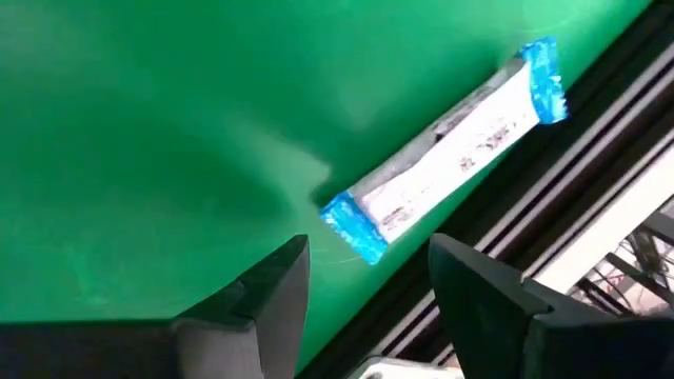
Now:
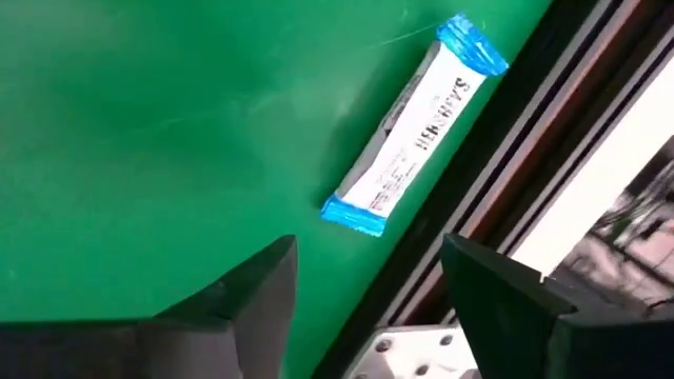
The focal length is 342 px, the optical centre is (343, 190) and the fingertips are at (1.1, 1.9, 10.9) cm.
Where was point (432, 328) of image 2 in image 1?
[423, 366]
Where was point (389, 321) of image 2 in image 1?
[383, 351]
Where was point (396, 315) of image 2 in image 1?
[391, 346]
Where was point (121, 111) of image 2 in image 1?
out of view
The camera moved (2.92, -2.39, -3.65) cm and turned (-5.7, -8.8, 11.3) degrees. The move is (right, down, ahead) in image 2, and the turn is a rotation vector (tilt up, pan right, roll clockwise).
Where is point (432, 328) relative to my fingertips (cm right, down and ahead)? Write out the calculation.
Same point in image 1: (423, 366)
Lens distortion: small
Corrected for the turn = (423, 366) rotated by (5.7, 8.8, -11.3) degrees = (507, 309)
Parallax in x = 507 - 432 = 75 px
Pixels from centre = 507 - 343 = 164 px
Depth = (focal length * move right - pixels from centre * move ahead) / parallax = (342 * 2.92 - 164 * (-3.65)) / 75 = (998.64 - (-598.6)) / 75 = 1597.24 / 75 = 21.3 cm
Right of the camera = (x - centre x) * depth / focal length = (432 - 343) * 21.3 / 342 = 5.5 cm
Down from the camera = (y - centre y) * depth / focal length = (328 - 190) * 21.3 / 342 = 8.6 cm
From the fingertips = (right, down, depth) - fingertips = (5.5, 8.6, 21.3) - (1.1, 1.9, 10.9) = (4.4, 6.7, 10.4) cm
Is that point where the fingertips would close? no
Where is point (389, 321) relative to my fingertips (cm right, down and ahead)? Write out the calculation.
Same point in image 1: (383, 351)
Lens distortion: small
Corrected for the turn = (383, 351) rotated by (5.7, 8.8, -11.3) degrees = (462, 300)
Parallax in x = 462 - 389 = 73 px
Pixels from centre = 462 - 343 = 119 px
Depth = (focal length * move right - pixels from centre * move ahead) / parallax = (342 * 2.92 - 119 * (-3.65)) / 73 = (998.64 - (-434.35)) / 73 = 1432.99 / 73 = 19.6 cm
Right of the camera = (x - centre x) * depth / focal length = (389 - 343) * 19.6 / 342 = 2.6 cm
Down from the camera = (y - centre y) * depth / focal length = (321 - 190) * 19.6 / 342 = 7.5 cm
From the fingertips = (right, down, depth) - fingertips = (2.6, 7.5, 19.6) - (1.1, 1.9, 10.9) = (1.5, 5.6, 8.7) cm
Is that point where the fingertips would close? no
